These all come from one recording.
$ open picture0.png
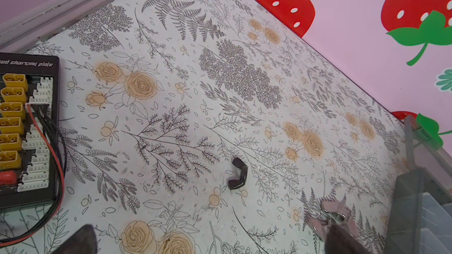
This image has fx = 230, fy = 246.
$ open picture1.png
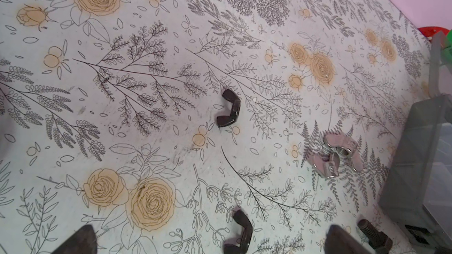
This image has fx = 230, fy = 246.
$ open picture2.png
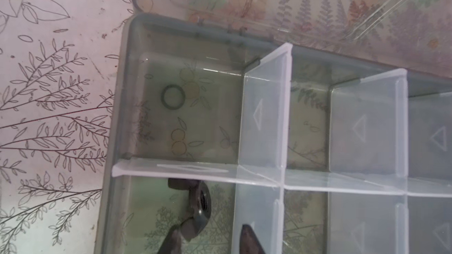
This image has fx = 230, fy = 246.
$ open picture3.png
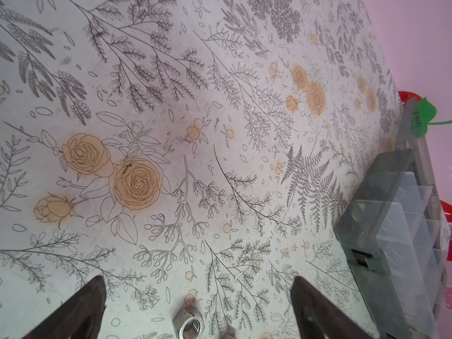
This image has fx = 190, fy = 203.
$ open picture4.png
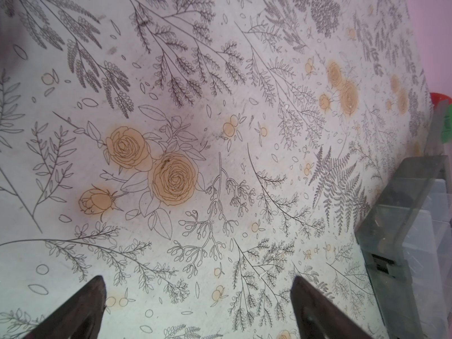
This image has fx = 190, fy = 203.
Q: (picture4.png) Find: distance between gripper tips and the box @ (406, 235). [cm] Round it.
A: 30 centimetres.
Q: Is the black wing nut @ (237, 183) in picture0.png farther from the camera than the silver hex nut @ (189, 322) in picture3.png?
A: Yes.
